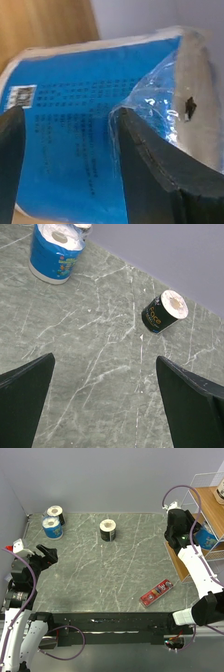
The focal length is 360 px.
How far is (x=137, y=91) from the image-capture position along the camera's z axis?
15.4cm

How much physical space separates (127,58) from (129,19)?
193 mm

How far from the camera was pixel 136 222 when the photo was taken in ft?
0.343

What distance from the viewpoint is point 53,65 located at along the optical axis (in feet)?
0.601

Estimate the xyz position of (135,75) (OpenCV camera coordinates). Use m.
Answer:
(0.010, -0.016, 0.159)

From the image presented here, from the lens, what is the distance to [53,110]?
0.167 metres

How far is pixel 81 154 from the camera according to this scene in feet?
0.527

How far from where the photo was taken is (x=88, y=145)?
0.159 metres

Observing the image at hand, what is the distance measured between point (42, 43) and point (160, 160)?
0.178m

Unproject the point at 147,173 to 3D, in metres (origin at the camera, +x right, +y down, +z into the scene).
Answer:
(0.008, 0.014, 0.085)

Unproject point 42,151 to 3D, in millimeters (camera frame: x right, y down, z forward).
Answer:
(-33, 18, 168)

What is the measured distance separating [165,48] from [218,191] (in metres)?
0.105

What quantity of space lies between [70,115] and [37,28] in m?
0.105

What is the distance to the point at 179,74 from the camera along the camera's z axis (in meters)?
0.158

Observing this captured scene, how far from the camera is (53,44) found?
260 millimetres

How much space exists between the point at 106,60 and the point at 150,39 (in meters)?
0.024

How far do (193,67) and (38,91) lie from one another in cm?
7.6

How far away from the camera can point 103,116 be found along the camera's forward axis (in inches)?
6.14
